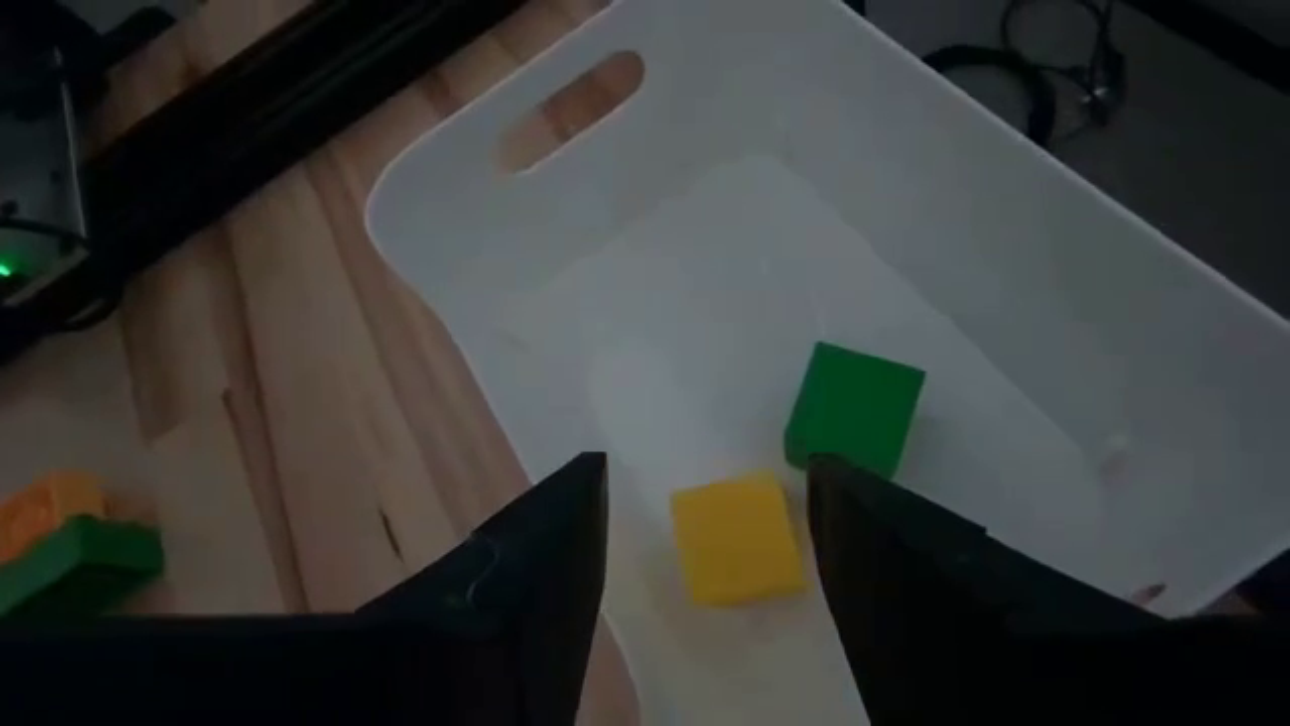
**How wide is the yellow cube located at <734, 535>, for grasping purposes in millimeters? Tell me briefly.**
Close to 31 mm.

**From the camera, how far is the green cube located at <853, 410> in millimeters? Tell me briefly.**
174 mm from the camera.

